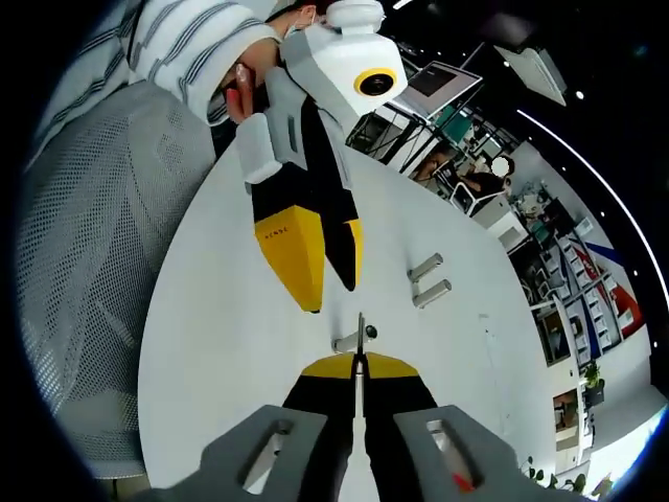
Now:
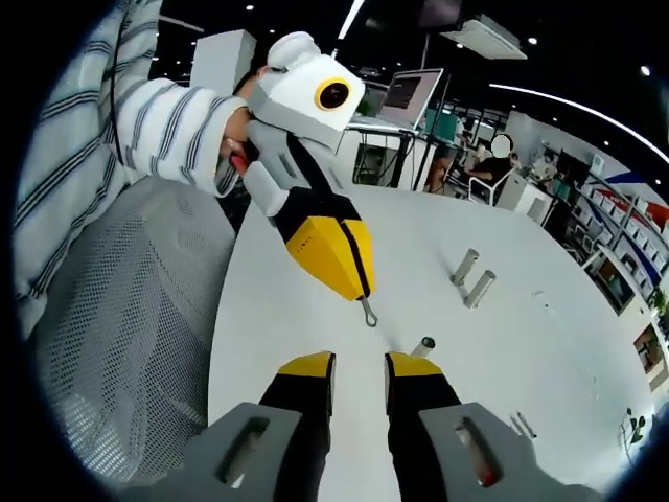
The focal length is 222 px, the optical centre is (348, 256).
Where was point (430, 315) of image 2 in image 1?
[378, 300]
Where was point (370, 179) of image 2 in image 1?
[364, 146]
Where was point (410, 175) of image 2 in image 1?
[404, 157]
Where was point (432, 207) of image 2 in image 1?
[414, 196]
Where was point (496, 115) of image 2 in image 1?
[508, 138]
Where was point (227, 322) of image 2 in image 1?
[181, 249]
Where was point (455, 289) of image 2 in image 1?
[408, 284]
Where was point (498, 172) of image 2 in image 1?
[487, 188]
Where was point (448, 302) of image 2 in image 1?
[399, 296]
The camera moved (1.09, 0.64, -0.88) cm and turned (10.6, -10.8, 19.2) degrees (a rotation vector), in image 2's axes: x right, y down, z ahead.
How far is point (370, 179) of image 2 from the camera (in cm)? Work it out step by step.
Match in image 1: (364, 146)
Lens distortion: too large to triangulate
Depth ≈ 262.8 cm
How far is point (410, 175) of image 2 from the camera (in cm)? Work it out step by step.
Match in image 1: (404, 157)
Lens distortion: too large to triangulate
Depth ≈ 202.3 cm
